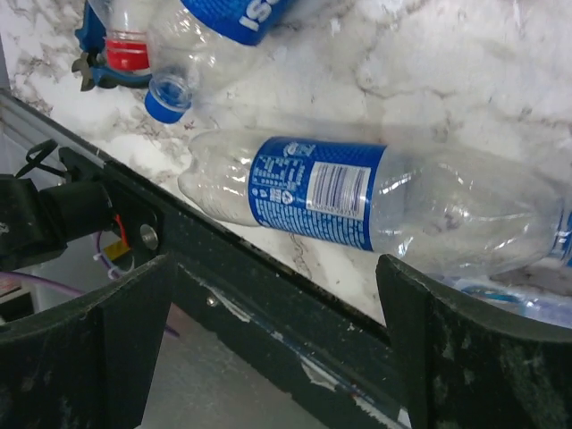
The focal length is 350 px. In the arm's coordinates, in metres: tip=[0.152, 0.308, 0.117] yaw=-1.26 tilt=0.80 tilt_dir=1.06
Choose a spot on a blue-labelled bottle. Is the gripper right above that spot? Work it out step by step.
Blue-labelled bottle: pixel (360, 196)
Spot straight below the gripper: (325, 232)
Offset right in the image ≈ 0.019 m
Offset up in the image ≈ 0.022 m
Image right, in the arm's axes = (cos(yaw), sin(yaw)) = (cos(-1.26), sin(-1.26)) = (0.306, -0.952)
Image up, in the arm's axes = (-sin(yaw), cos(yaw)) = (0.952, 0.306)
Move = offset right × image right + offset up × image up = 0.019 × (0.306, -0.952) + 0.022 × (0.952, 0.306) = (0.027, -0.011) m
New position = tip + move = (0.152, 0.308) + (0.027, -0.011) = (0.179, 0.297) m
Distance to move = √(0.027² + (-0.011)²) = 0.029 m
Lined up (within 0.02 m)? 0.029 ≥ 0.02, so no
